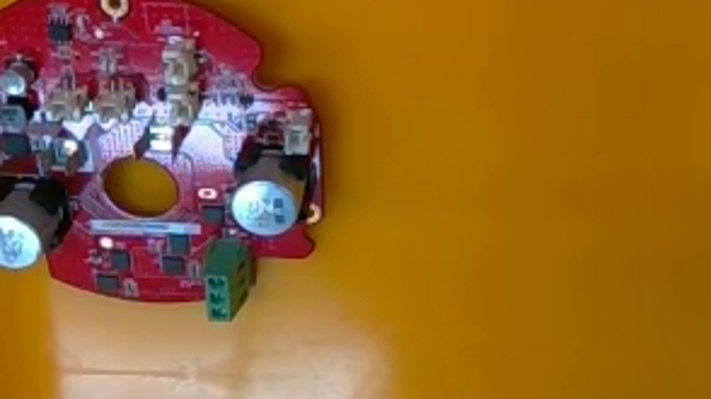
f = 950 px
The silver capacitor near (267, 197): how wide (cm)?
1.8 centimetres
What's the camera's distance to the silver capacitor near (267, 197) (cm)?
22.0 centimetres
